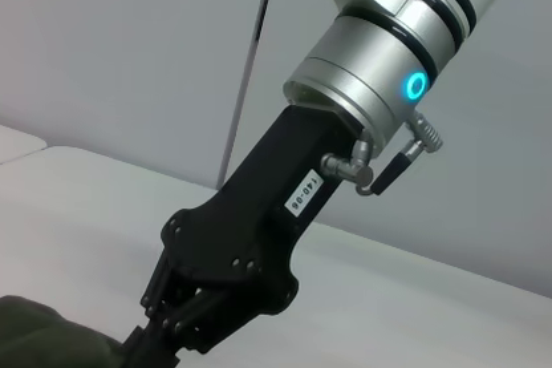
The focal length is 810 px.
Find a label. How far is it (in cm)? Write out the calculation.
Position in the image: (312, 182)
Endpoints: (291, 211), (317, 174)
Span in the image = √((317 − 291)² + (211 − 174)²) = 45 px
True span ≈ 2.2 cm
Depth = focal length × true span / span in the image = 810 × 2.2 / 45 = 39.6 cm
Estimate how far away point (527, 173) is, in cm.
74.2
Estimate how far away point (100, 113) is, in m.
0.829
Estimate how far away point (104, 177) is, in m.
0.764
